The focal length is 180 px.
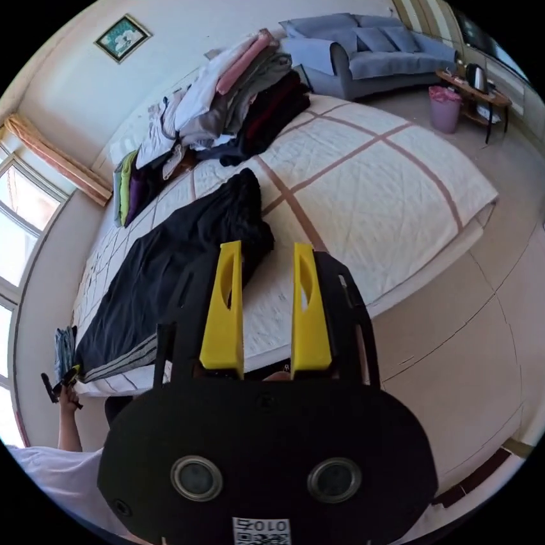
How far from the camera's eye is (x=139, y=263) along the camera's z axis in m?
0.343

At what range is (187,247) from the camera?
27.6 cm

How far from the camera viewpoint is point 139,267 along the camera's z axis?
33.9 centimetres

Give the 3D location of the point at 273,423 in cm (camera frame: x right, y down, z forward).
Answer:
(0.0, 4.3, 4.0)

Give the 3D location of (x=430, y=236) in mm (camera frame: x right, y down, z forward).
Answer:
(181, -40, 154)

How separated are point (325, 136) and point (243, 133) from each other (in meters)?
0.173

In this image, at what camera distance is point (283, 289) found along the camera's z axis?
214 mm

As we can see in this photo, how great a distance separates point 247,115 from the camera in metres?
0.294

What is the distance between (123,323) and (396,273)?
21.77 inches

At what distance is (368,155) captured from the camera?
207 mm

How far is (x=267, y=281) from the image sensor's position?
0.223 m

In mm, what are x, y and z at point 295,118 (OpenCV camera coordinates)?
(60, -390, 347)

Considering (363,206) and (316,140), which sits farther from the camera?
(316,140)

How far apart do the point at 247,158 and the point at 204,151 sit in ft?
0.692

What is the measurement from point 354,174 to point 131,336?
1.683 feet

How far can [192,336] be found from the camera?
6.6 cm

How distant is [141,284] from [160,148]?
0.412 metres

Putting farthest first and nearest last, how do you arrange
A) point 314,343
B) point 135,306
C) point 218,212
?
point 135,306 → point 218,212 → point 314,343

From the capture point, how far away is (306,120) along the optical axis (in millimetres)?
323

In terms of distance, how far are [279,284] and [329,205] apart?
119 millimetres

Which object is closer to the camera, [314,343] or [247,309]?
[314,343]

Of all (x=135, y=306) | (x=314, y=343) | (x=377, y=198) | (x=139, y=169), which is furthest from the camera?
(x=139, y=169)

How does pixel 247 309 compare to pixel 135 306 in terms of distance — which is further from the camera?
pixel 135 306
